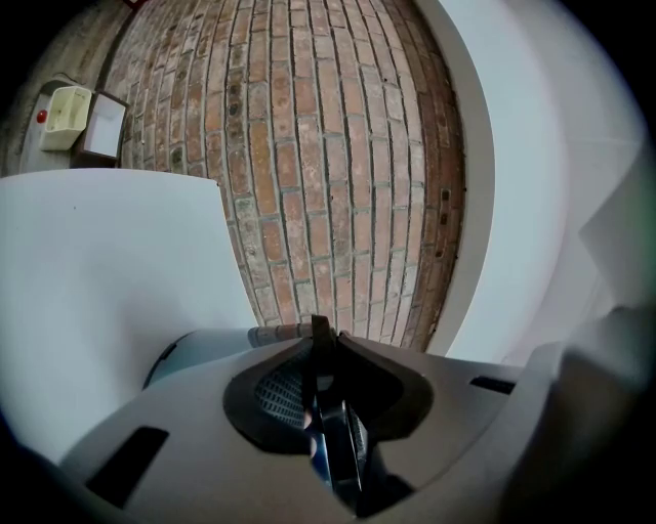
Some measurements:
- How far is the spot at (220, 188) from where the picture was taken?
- It's roughly 12.6 in from the lens.
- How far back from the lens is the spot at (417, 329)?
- Looks like 23.0 in.
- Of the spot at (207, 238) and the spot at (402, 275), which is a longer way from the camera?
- Probably the spot at (402, 275).
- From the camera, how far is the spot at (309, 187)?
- It's 13.8 in away.
